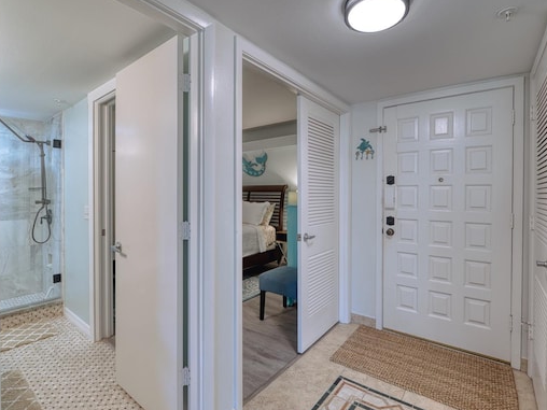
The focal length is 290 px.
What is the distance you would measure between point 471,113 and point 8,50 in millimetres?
3230

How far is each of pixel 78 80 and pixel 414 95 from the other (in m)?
2.72

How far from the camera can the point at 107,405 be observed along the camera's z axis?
1763 millimetres

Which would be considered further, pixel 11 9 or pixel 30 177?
pixel 30 177

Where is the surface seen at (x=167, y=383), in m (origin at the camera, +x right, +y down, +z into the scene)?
(-0.55, 0.93, 1.53)

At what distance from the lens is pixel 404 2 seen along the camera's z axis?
1208 mm

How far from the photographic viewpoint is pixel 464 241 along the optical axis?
7.55 ft

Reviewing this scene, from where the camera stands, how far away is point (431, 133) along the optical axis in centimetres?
240

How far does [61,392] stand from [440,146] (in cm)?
325

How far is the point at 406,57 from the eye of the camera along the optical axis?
70.5 inches

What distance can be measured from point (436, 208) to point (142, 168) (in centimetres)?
226

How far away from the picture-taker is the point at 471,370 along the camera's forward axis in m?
2.07

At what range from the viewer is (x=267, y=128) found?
434 centimetres

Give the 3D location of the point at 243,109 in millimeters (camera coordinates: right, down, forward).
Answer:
(-331, -1081, 3214)

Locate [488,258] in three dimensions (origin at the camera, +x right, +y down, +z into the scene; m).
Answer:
(1.67, 0.41, 2.22)

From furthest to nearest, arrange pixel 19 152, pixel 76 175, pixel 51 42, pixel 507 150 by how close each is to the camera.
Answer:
pixel 19 152 → pixel 76 175 → pixel 507 150 → pixel 51 42

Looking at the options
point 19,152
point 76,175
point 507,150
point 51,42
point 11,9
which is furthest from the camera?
point 19,152

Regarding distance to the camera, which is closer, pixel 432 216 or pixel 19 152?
pixel 432 216

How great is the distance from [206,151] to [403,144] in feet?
6.13

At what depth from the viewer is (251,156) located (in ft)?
18.2

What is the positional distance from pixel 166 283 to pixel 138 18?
1.37 metres

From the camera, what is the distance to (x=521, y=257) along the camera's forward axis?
2.09 meters

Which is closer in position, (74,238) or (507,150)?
(507,150)
